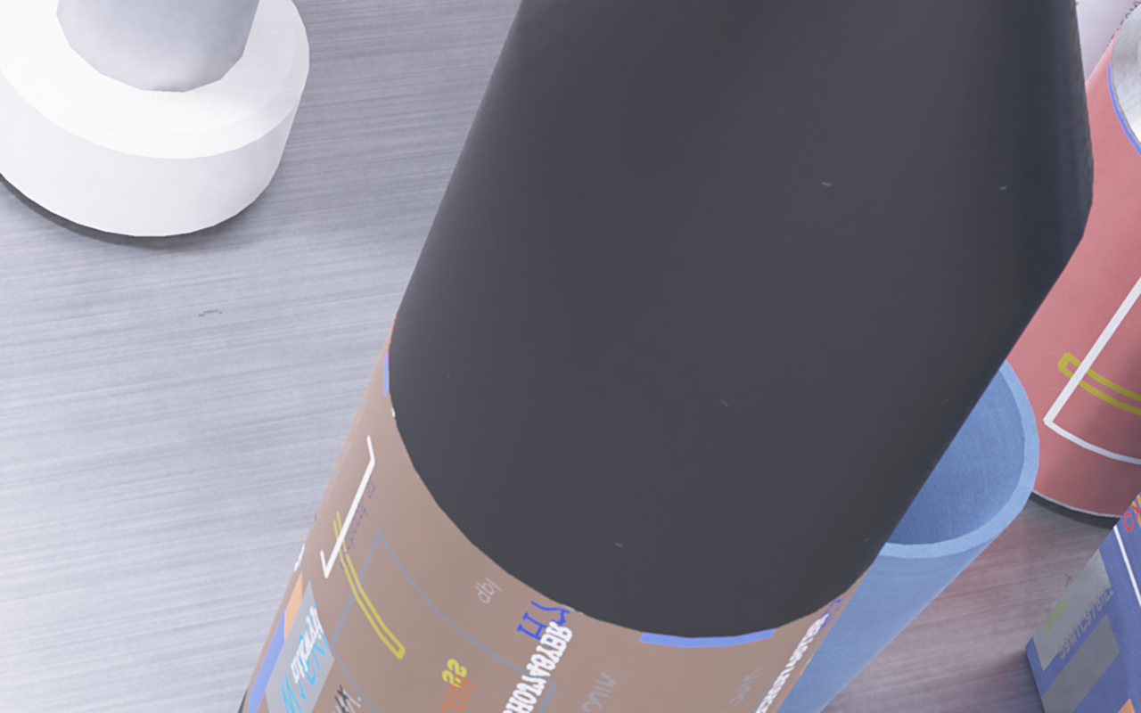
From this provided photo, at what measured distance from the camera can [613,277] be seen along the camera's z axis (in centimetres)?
43.5

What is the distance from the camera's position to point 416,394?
489 mm

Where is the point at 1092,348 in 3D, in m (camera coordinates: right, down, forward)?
(0.115, -0.002, 0.696)

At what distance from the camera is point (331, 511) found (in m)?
0.534

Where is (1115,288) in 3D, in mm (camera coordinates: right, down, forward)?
(118, -15, 682)

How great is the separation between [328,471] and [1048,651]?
0.163 m

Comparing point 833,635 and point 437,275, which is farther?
point 833,635

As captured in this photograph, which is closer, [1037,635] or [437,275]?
[437,275]

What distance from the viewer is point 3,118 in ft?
2.266

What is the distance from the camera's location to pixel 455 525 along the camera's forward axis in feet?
1.605

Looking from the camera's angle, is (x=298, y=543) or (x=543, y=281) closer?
(x=543, y=281)

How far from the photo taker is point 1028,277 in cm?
44.2

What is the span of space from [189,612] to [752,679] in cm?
17.8

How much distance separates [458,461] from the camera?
0.481 meters

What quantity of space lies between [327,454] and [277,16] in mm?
102

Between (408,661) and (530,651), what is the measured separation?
0.092ft

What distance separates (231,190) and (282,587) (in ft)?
0.315

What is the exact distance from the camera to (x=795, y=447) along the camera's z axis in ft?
1.477

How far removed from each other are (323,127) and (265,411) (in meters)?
0.086

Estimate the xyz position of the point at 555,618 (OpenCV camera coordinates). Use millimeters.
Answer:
(-2, 41, 489)

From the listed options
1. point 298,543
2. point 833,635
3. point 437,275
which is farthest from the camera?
point 298,543

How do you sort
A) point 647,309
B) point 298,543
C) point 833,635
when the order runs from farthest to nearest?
point 298,543
point 833,635
point 647,309

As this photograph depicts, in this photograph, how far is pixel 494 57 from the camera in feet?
2.533
